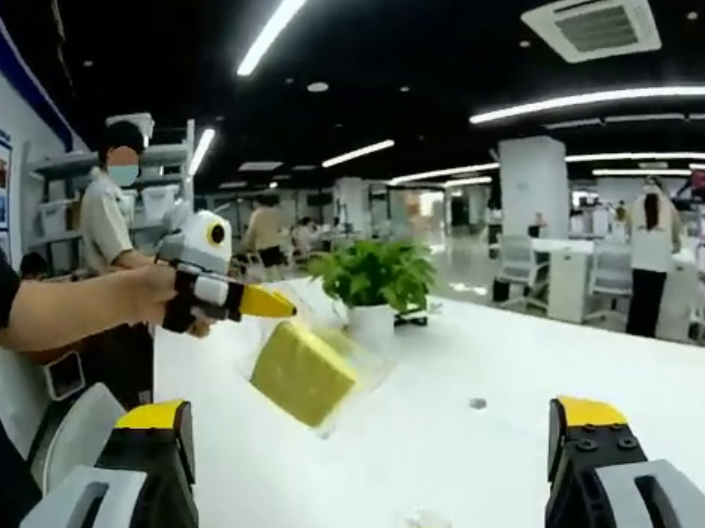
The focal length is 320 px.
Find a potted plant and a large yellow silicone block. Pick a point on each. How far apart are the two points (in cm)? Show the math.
Potted plant: pixel (382, 279), depth ≈ 87.5 cm
Large yellow silicone block: pixel (301, 375), depth ≈ 25.3 cm
Offset across the image ≈ 10.9 cm
Depth offset = 87.5 − 25.3 = 62.2 cm
Total distance = √(offset across the image² + depth offset²) = √(10.9² + 62.2²) = 63.1 cm
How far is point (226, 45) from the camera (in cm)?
212.8
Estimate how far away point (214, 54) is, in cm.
223.1
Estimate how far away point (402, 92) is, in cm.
354.8
